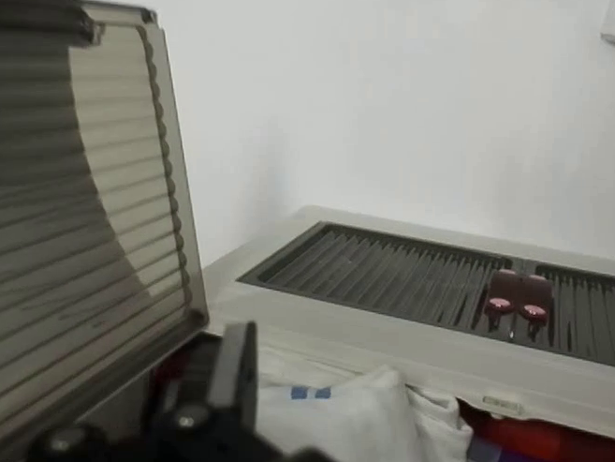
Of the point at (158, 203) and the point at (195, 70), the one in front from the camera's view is the point at (158, 203).
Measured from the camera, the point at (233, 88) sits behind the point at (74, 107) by forty centimetres.
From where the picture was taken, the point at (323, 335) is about forty-three centimetres away.
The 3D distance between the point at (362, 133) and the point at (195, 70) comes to twenty centimetres.
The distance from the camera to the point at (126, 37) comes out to thirty-eight centimetres.
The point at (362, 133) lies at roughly seventy centimetres from the camera.
